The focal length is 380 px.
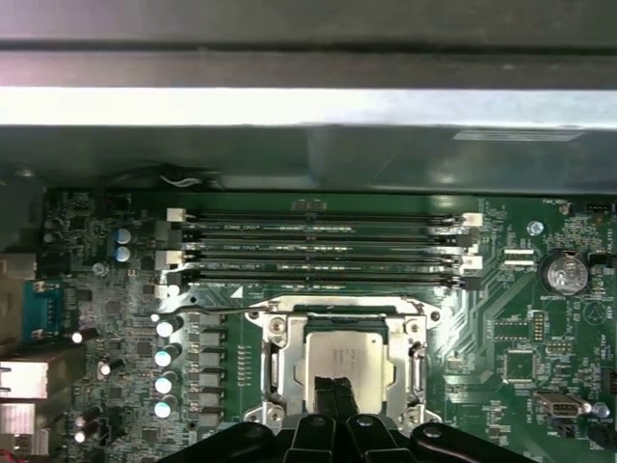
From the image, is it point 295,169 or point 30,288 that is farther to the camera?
point 30,288

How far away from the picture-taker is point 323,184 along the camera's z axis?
18.8 cm

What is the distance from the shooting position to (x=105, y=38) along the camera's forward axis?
0.050 meters

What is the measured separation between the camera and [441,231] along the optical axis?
0.641 ft

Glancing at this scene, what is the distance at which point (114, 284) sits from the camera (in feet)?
0.656

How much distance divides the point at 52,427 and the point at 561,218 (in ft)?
0.922

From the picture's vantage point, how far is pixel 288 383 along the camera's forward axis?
7.53 inches

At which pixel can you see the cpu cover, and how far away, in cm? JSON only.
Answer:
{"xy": [278, 352], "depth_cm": 19.5}

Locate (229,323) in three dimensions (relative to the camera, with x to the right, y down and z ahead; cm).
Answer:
(-4.1, 4.6, 19.9)

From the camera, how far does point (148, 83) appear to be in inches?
2.01

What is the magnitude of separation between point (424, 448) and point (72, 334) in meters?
0.185

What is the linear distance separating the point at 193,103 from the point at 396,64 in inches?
1.10

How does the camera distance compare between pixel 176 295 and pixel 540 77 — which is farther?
pixel 176 295

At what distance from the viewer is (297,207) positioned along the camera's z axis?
199 millimetres

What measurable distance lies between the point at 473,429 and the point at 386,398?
5.2 centimetres

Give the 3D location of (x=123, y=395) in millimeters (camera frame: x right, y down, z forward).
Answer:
(-98, 84, 199)

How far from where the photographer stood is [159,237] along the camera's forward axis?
193mm

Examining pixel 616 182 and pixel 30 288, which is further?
pixel 30 288
